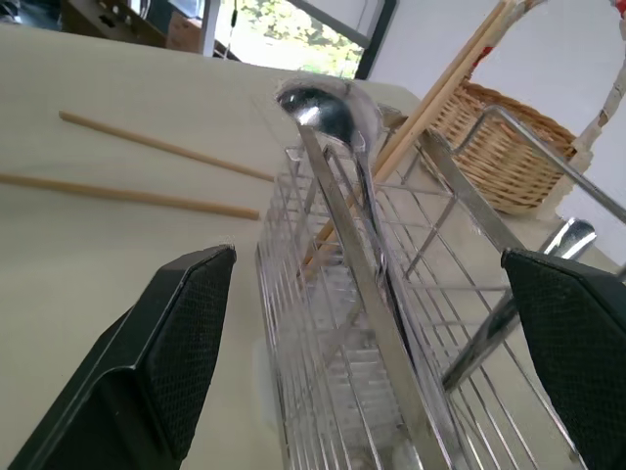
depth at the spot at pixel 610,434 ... 2.6in.
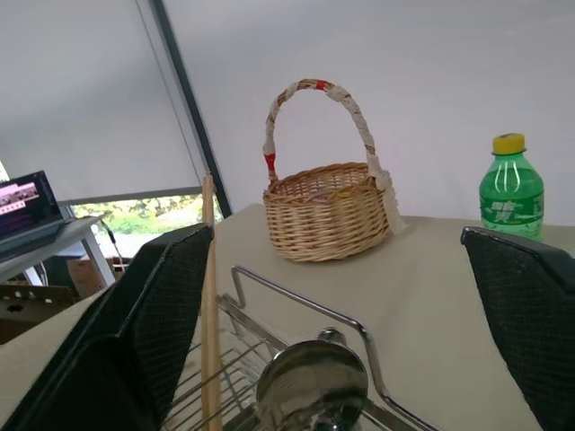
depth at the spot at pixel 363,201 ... 19.4in.
